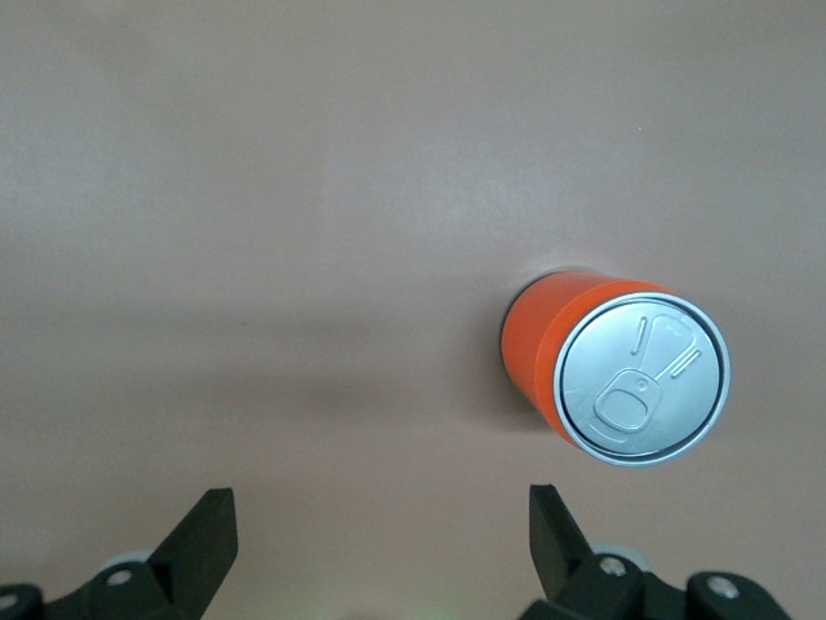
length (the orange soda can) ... 25 cm
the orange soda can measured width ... 16 cm
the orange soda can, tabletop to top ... 20 cm
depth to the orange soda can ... 45 cm
